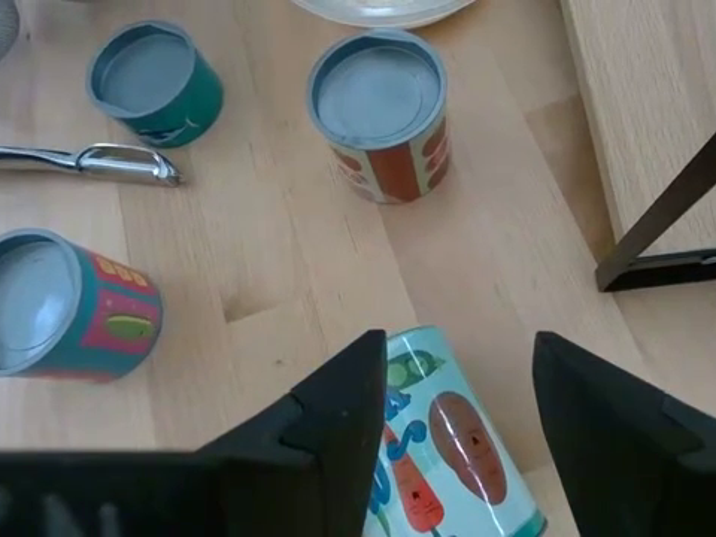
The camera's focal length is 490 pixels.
Taking error as where the robot ended minus where it should be, in image x increasing rightward: if it should be at the tipped can at (449,446) but ended at the peeler, is the error negative or positive? -> Negative
Moving the peeler and the tipped can at (449,446) only sideways so that one eclipses the other as seen from the camera, which gets eclipsed, the peeler or the tipped can at (449,446)? -> The peeler
If a cloth is pulled across the picture starting from the left edge, which gets covered first: the teal can at (155,79) or the blue-sided can at (46,305)? -> The blue-sided can
If the peeler rolls and bumps the tipped can at (449,446), does the tipped can at (449,446) get pushed left or right as the camera sees it? -> Right
If a laser pointer held at the blue-sided can at (46,305) put its dot on the teal can at (155,79), in which direction across the image was it shining, left or right? -> Right
